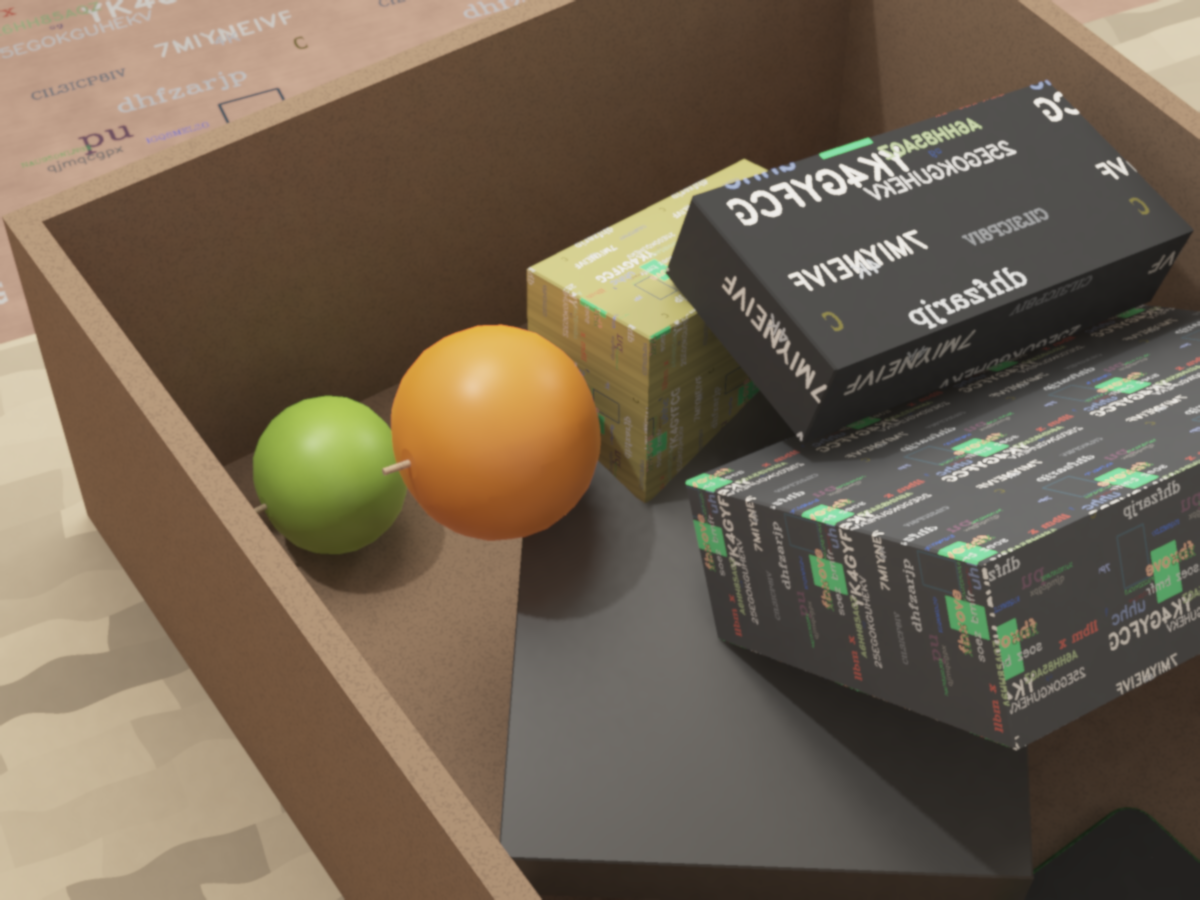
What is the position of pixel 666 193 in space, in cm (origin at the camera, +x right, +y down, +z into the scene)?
(3.0, -11.6, 98.8)

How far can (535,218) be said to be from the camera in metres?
0.948

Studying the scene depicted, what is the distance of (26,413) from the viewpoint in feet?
3.148

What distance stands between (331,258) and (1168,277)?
33.7cm

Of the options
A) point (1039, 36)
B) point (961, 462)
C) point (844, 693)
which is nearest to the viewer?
point (961, 462)

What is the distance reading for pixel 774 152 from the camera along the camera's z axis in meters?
1.015

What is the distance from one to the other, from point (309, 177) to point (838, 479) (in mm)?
255

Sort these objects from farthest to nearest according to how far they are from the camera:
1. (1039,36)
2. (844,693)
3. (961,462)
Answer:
(1039,36) → (844,693) → (961,462)

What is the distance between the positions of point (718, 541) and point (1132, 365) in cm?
16.5

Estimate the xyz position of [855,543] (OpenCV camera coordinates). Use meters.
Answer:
(0.081, 0.030, 0.692)

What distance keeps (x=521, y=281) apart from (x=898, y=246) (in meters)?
0.245

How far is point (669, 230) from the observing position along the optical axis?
0.825 m

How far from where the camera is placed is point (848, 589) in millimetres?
704

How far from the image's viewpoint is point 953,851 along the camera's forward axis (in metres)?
0.747

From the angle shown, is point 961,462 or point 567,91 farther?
point 567,91

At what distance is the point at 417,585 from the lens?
891 mm

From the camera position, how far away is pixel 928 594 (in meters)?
0.667

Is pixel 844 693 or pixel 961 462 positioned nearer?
pixel 961 462

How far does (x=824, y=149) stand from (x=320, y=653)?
1.531 ft

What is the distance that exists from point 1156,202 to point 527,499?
264 mm

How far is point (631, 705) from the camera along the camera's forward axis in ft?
2.550

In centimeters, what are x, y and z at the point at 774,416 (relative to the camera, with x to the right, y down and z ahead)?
(6.6, -1.3, 82.9)
